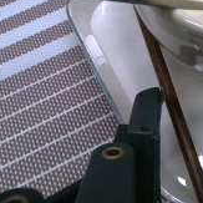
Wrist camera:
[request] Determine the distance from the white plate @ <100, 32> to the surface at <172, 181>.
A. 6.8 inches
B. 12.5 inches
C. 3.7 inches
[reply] C
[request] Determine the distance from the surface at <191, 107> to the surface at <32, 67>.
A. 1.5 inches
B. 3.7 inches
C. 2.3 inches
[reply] B
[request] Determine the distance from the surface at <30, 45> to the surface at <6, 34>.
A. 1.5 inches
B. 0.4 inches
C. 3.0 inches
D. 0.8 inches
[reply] D
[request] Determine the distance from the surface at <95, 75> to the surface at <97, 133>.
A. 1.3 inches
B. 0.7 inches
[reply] A
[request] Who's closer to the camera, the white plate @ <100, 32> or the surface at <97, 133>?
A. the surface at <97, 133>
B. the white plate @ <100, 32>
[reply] A
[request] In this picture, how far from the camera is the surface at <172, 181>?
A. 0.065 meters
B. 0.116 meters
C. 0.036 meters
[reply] B
